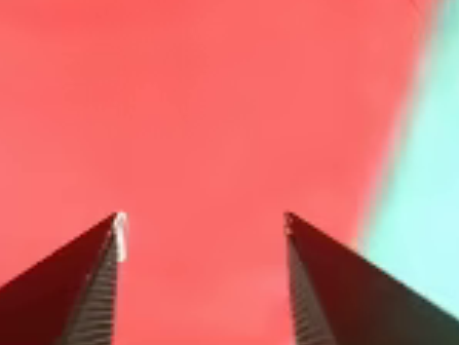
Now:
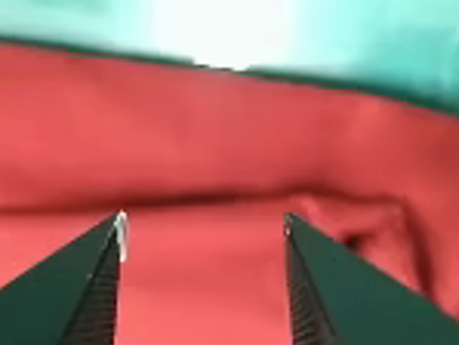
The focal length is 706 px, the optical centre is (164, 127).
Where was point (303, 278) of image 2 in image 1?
on the gripper
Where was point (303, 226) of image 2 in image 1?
on the gripper
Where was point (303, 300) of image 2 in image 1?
on the gripper
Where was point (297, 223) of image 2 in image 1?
on the gripper
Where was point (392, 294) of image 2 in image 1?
on the gripper
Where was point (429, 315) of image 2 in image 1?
on the gripper
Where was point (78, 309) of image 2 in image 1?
on the gripper
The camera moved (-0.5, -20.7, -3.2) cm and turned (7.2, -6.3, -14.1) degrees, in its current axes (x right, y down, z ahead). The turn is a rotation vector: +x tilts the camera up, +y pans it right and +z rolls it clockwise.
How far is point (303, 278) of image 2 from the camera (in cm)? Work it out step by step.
In image 1: it moves with the camera, so can't triangulate
Depth: about 14.1 cm
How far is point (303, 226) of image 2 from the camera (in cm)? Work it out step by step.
In image 1: it moves with the camera, so can't triangulate
Depth: about 15.5 cm
